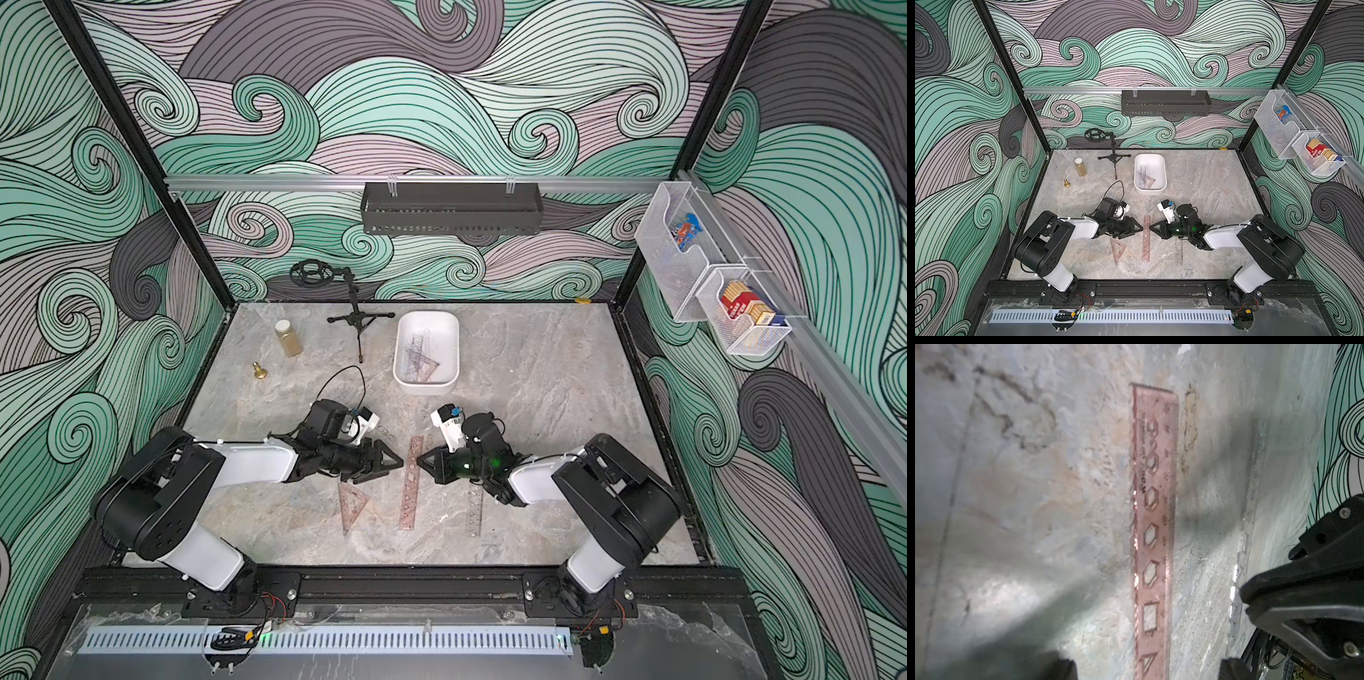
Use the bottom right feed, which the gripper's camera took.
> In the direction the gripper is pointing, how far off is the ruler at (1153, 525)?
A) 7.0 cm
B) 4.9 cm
B
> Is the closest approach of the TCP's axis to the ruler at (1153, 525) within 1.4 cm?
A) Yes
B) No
B
